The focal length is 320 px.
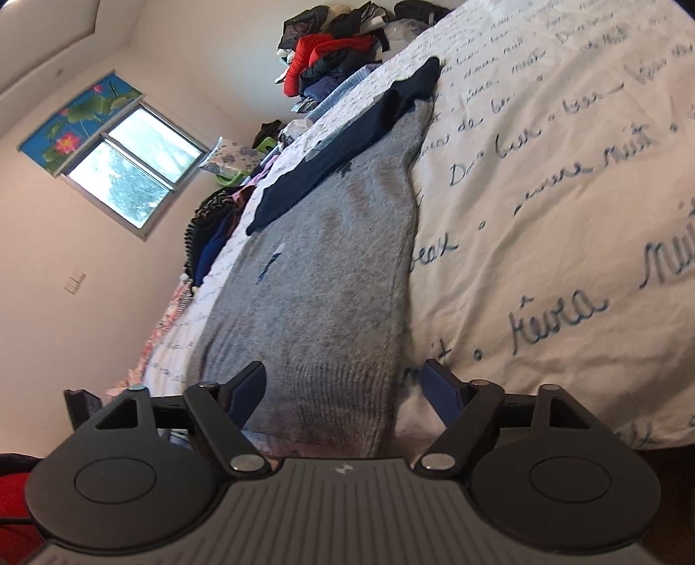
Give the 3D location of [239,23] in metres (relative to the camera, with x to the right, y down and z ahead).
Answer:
(-0.920, -2.345, 2.030)

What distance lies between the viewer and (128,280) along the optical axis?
6.545 feet

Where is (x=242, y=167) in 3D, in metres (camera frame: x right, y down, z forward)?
(-0.848, -1.024, 2.493)

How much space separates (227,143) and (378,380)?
293.6 centimetres

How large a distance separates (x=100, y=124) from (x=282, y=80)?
1663mm

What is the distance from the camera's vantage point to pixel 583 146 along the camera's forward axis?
124 millimetres

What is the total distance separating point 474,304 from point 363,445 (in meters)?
0.094

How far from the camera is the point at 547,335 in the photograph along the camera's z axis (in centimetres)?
10.4

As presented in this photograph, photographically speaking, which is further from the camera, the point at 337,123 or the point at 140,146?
the point at 140,146

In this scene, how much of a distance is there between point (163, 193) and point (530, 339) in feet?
9.476

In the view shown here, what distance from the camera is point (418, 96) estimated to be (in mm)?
336

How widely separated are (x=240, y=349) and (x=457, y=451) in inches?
12.55

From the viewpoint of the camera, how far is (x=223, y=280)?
655 millimetres

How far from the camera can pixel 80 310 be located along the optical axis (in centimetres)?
168.8

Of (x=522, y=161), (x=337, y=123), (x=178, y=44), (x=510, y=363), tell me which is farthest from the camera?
(x=178, y=44)

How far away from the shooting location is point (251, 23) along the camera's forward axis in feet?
6.643

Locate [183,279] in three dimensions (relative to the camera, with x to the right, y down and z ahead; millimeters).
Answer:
(-822, -56, 1526)

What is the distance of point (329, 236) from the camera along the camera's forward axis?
1.035 feet

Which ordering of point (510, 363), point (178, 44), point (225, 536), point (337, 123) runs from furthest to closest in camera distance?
point (178, 44)
point (337, 123)
point (510, 363)
point (225, 536)

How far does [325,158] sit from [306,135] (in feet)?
1.860

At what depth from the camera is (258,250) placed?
524 mm

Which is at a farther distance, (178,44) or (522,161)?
(178,44)

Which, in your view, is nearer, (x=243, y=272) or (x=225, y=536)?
(x=225, y=536)
